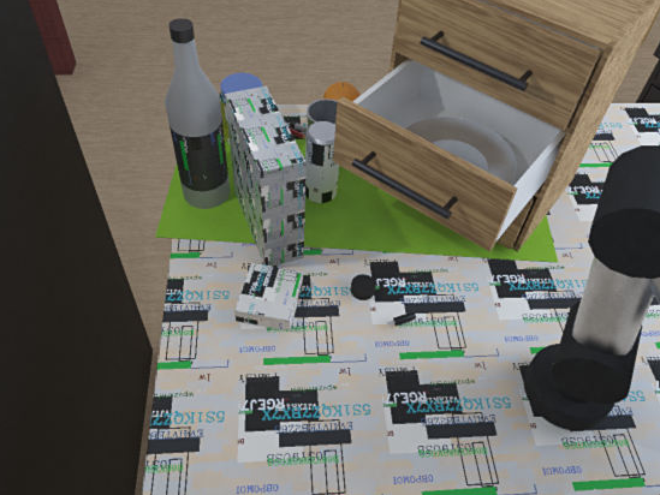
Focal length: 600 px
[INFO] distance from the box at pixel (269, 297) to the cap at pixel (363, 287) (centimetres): 14
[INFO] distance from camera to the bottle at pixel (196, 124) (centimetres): 84
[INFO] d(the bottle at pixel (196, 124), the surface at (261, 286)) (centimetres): 24
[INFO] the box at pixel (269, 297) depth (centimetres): 84
